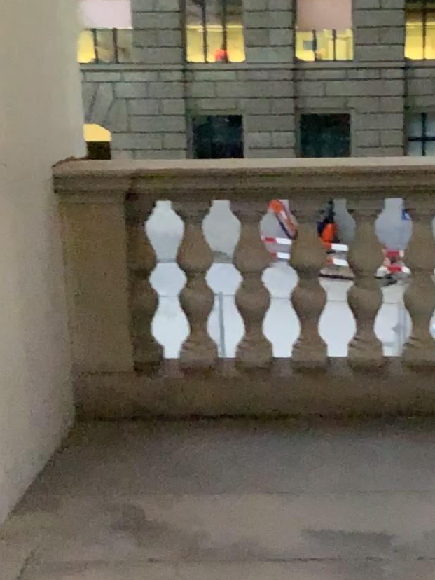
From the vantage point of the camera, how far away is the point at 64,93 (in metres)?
4.32

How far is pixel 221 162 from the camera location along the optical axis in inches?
168

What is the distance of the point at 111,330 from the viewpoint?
176 inches

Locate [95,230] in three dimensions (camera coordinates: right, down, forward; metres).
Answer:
(-0.46, -0.23, 4.37)

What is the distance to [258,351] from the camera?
14.6ft

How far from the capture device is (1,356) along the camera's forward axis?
3.54 m

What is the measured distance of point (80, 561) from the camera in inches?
122

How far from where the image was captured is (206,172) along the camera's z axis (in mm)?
4265

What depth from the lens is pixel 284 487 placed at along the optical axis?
3573 millimetres

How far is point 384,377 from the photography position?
435cm
